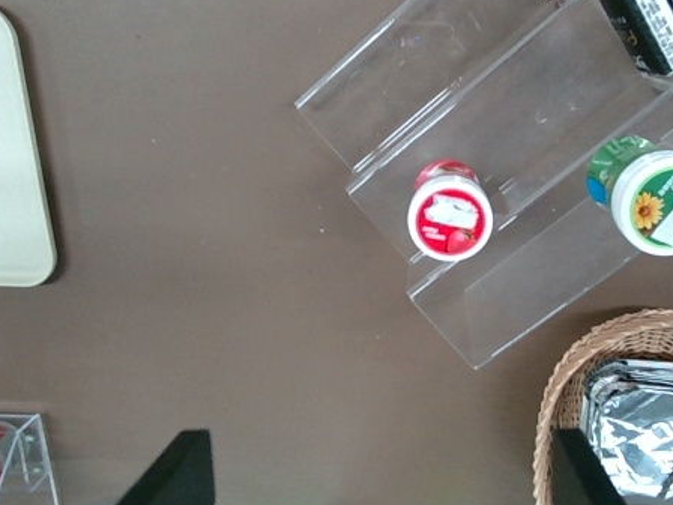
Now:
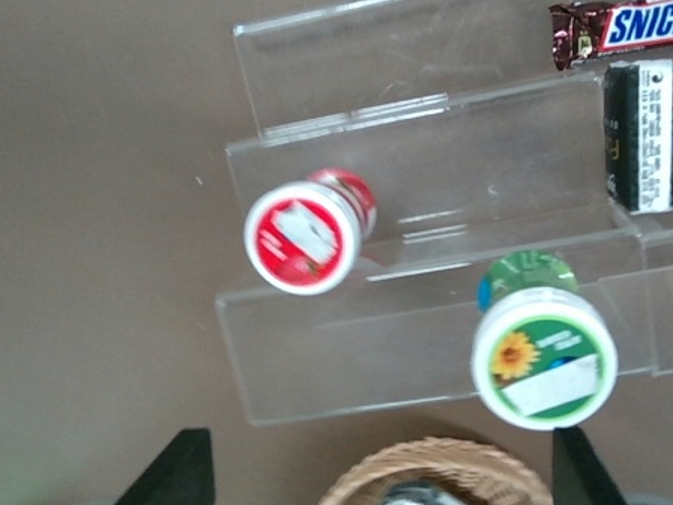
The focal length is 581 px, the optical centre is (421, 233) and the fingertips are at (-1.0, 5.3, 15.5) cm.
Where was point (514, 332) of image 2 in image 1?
[640, 195]
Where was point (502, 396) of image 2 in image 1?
[653, 240]
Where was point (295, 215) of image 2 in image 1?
[439, 205]
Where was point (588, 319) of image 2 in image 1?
out of view
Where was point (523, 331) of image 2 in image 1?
[645, 191]
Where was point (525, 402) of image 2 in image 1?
[669, 237]
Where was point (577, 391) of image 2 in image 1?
out of view
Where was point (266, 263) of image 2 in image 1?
[436, 248]
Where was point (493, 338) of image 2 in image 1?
[628, 207]
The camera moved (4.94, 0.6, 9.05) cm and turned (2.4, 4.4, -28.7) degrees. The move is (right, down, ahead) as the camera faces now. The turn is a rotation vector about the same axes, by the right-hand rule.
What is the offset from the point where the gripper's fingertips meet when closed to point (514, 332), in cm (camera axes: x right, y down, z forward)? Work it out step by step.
Same point in image 1: (640, 195)
Lens distortion: small
With the camera's turn undone = (640, 195) rotated by (-2.4, -4.4, 28.7) degrees = (578, 315)
Disparity in x = 578 - 514 = 64 px
Pixels from centre = 578 - 421 = 157 px
Depth = (focal length * move right - pixels from centre * move ahead) / disparity = (581 * 4.94 - 157 * 9.05) / 64 = (2870.14 - 1420.85) / 64 = 1449.29 / 64 = 22.6 cm
Right of the camera = (x - centre x) * depth / focal length = (514 - 421) * 22.6 / 581 = 3.6 cm
Down from the camera = (y - centre y) * depth / focal length = (332 - 233) * 22.6 / 581 = 3.9 cm
From the fingertips = (right, down, depth) - fingertips = (3.6, 3.9, 22.6) - (-1.0, 5.3, 15.5) = (4.6, -1.4, 7.1) cm
Between the fingers? no
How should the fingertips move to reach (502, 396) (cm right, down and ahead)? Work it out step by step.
Same point in image 1: (653, 240)
Lens distortion: small
With the camera's turn undone = (653, 240) rotated by (-2.4, -4.4, 28.7) degrees = (569, 360)
Disparity in x = 569 - 502 = 67 px
Pixels from centre = 569 - 421 = 148 px
Depth = (focal length * move right - pixels from centre * move ahead) / disparity = (581 * 4.94 - 148 * 9.05) / 67 = (2870.14 - 1339.4) / 67 = 1530.74 / 67 = 22.8 cm
Right of the camera = (x - centre x) * depth / focal length = (502 - 421) * 22.8 / 581 = 3.2 cm
Down from the camera = (y - centre y) * depth / focal length = (396 - 233) * 22.8 / 581 = 6.4 cm
From the fingertips = (right, down, depth) - fingertips = (3.2, 6.4, 22.8) - (-1.0, 5.3, 15.5) = (4.2, 1.1, 7.3) cm
Between the fingers? no
